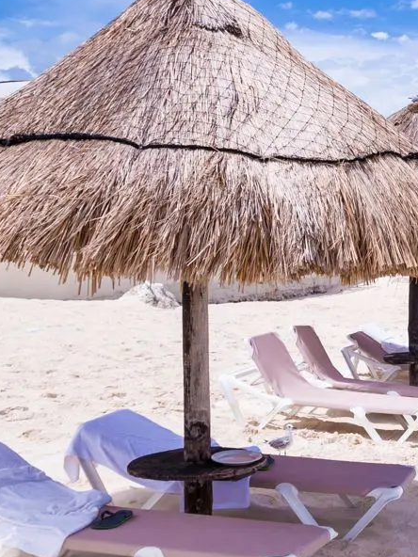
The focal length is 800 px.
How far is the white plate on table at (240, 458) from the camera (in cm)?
405.9
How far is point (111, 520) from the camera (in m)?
3.445
